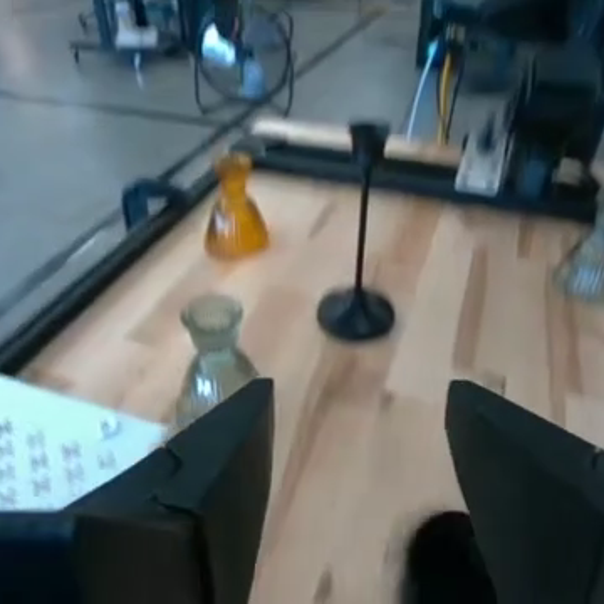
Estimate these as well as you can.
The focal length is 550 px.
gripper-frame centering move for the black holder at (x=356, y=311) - 1.0 in right and 4.2 in down
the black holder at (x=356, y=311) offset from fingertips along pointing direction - 13.4 in
